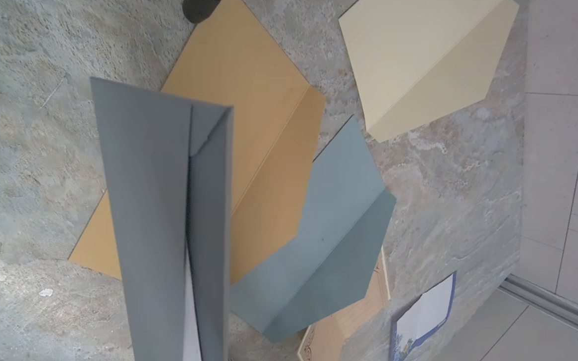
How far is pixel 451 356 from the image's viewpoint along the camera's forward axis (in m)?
0.761

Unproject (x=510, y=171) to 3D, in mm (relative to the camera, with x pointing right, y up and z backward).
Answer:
(338, 7, -608)

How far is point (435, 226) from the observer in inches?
20.95

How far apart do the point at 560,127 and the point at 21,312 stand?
0.681 meters

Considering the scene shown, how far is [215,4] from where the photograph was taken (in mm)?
221

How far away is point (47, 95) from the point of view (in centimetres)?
18.7

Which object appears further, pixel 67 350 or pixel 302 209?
pixel 302 209

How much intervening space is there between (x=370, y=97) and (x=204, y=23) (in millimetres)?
184

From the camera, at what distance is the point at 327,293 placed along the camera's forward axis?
39.3 centimetres

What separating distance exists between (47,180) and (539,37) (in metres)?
0.581

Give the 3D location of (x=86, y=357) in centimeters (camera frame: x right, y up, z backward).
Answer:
(-17.5, -14.4, -24.6)

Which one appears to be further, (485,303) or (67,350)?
(485,303)

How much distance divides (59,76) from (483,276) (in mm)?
763

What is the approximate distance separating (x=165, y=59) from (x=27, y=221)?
0.140 metres

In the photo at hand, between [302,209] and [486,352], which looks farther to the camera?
[486,352]

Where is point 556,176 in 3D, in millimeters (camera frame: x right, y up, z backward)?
(397, -1, -602)

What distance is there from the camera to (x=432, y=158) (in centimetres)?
46.7

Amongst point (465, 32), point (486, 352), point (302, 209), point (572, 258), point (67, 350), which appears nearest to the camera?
point (67, 350)

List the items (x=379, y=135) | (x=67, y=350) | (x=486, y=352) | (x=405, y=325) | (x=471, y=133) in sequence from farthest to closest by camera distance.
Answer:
(x=486, y=352) → (x=405, y=325) → (x=471, y=133) → (x=379, y=135) → (x=67, y=350)

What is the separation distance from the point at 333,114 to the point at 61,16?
233mm

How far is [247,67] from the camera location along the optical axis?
0.268 m

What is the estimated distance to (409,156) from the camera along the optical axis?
17.22 inches

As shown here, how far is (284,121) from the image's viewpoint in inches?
11.99
